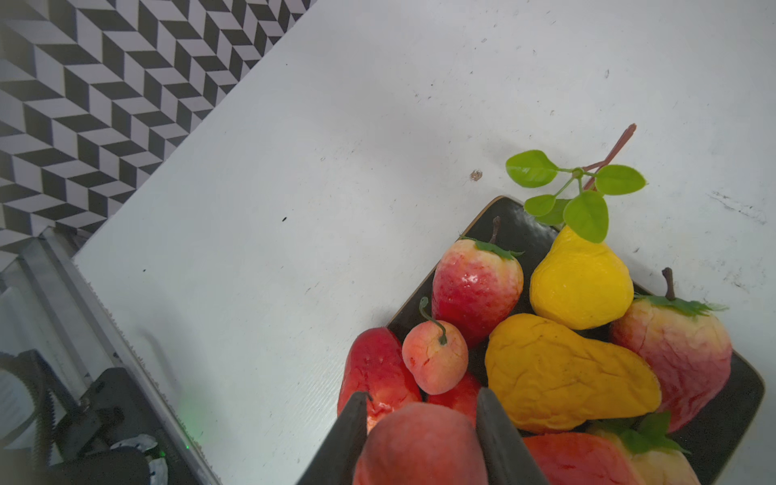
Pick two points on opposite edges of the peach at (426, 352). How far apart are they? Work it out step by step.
Real size ≈ 3.7 cm
Edge pixels: (409, 370), (454, 326)
Apparent size = sqrt((454 - 409)^2 + (370 - 326)^2) = 63 px
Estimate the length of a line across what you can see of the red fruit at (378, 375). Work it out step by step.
Real size ≈ 4.4 cm
Edge pixels: (340, 392), (404, 365)
Apparent size = sqrt((404 - 340)^2 + (392 - 365)^2) = 69 px
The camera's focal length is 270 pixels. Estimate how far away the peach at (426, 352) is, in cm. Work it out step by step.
Depth = focal length * real size / apparent size = 270 * 3.7 / 63 = 15.9 cm
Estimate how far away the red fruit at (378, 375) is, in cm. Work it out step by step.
Depth = focal length * real size / apparent size = 270 * 4.4 / 69 = 17.2 cm
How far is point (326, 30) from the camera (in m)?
0.353
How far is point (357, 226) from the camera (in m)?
0.259
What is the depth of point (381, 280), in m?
0.239
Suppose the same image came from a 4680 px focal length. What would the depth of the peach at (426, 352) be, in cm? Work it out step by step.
Depth = focal length * real size / apparent size = 4680 * 3.7 / 63 = 274.9 cm
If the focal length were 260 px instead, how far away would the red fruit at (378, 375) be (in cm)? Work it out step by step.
Depth = focal length * real size / apparent size = 260 * 4.4 / 69 = 16.6 cm
